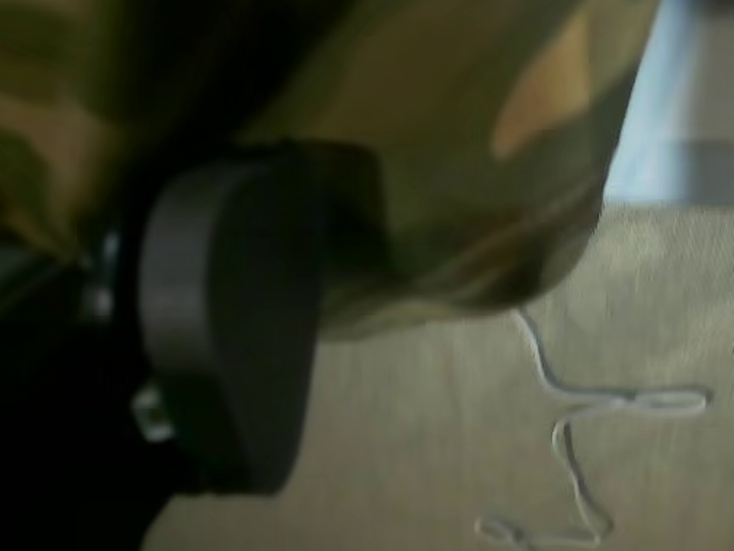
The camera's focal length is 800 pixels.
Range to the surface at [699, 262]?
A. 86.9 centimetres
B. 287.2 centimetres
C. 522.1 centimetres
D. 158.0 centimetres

A. 86.9 centimetres

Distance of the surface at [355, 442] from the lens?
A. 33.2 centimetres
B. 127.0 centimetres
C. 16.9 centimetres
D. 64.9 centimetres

B. 127.0 centimetres

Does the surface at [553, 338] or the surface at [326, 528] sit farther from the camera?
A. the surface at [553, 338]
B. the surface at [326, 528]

B. the surface at [326, 528]

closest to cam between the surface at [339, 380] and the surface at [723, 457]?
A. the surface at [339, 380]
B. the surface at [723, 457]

B. the surface at [723, 457]

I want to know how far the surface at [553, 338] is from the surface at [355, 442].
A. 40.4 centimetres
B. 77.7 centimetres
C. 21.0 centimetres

A. 40.4 centimetres

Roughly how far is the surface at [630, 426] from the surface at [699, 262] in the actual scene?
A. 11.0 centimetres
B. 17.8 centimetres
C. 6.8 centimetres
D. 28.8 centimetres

D. 28.8 centimetres

